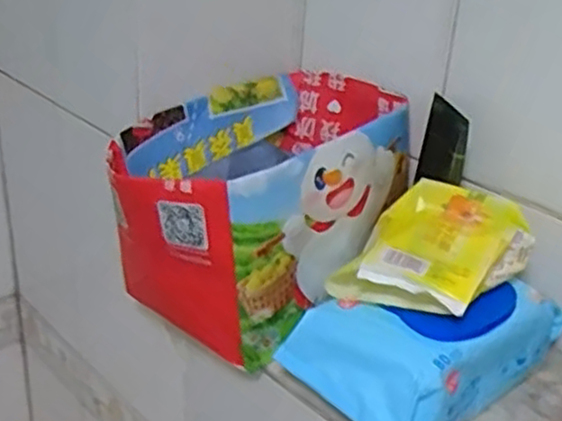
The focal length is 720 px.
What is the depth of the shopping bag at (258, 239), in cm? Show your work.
Opposite edges: (106, 164), (410, 164)
Actual size ≈ 24.4 cm
Size in pixels = 410 − 106 = 304 px
Distance = focal length × actual size ÷ size in pixels = 720 × 24.4 ÷ 304 = 57.8 cm
